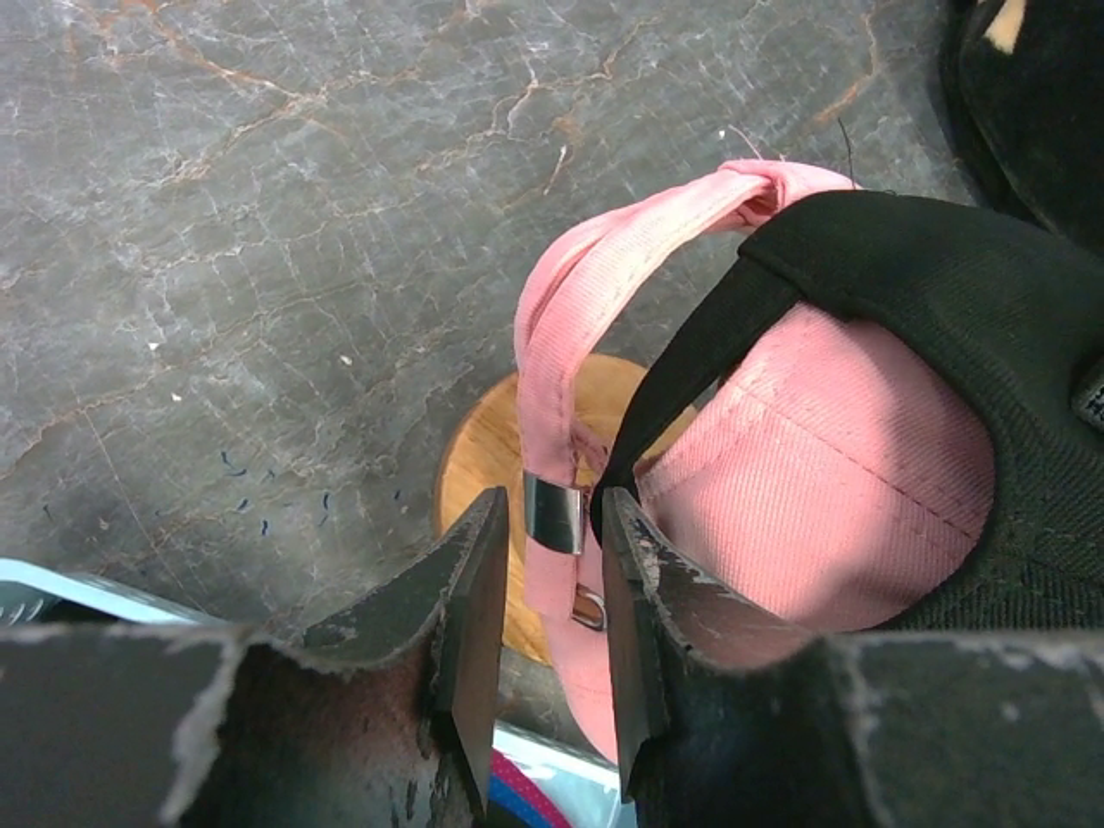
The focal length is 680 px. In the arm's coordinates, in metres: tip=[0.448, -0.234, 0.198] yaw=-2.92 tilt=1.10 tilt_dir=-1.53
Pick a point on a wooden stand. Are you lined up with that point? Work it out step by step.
Wooden stand: pixel (480, 457)
Going straight down, the gripper lands at: (544, 501)
Offset right in the picture ~ 0.024 m (measured parallel to the ground, though from here the point appears left of the landing spot)
Offset up in the picture ~ 0.031 m
Picture right, in the arm's axes = (cos(yaw), sin(yaw)) = (cos(-2.92), sin(-2.92)) = (-0.976, -0.220)
Picture up, in the arm's axes = (-sin(yaw), cos(yaw)) = (0.220, -0.976)
Move = offset right * picture right + offset up * picture up = 0.024 * (-0.976, -0.220) + 0.031 * (0.220, -0.976) = (-0.017, -0.036) m
Goal = tip + move = (0.448, -0.234) + (-0.017, -0.036) = (0.431, -0.270) m
Distance to move = sqrt((-0.017)**2 + (-0.036)**2) = 0.040 m
Lined up (within 0.02 m)? 0.040 >= 0.02, so no
